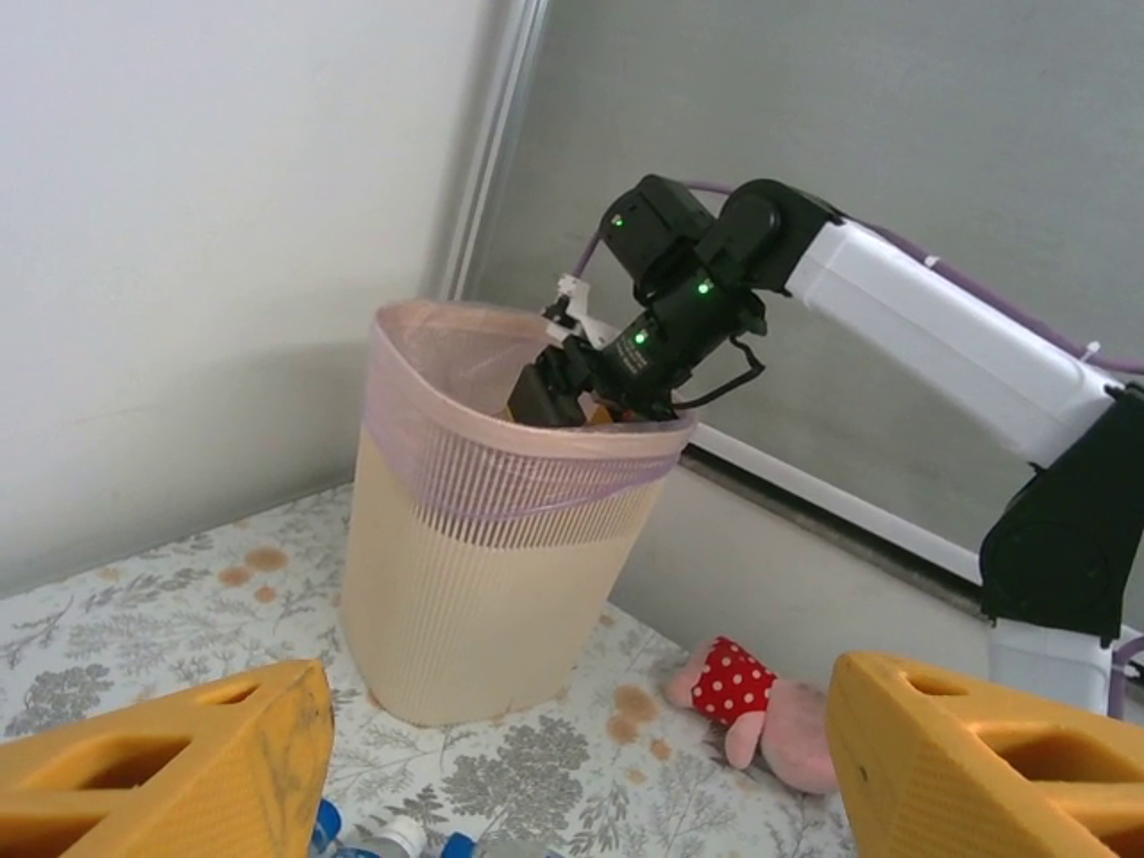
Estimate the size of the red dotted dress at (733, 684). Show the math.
Real size ≈ 6.5 cm
Opposite edges: (702, 671), (768, 699)
Apparent size = √((768 − 702)² + (699 − 671)²) = 72 px
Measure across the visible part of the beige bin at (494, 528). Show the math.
Real size ≈ 23.7 cm
Opposite edges: (353, 504), (636, 536)
Apparent size = √((636 − 353)² + (536 − 504)²) = 285 px
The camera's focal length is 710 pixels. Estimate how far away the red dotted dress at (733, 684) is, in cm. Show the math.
Depth = focal length × real size / apparent size = 710 × 6.5 / 72 = 64.1 cm
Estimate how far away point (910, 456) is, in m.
0.737
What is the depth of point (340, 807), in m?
0.506
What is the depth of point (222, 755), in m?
0.068
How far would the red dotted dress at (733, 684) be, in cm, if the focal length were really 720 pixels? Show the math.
Depth = focal length × real size / apparent size = 720 × 6.5 / 72 = 65.0 cm
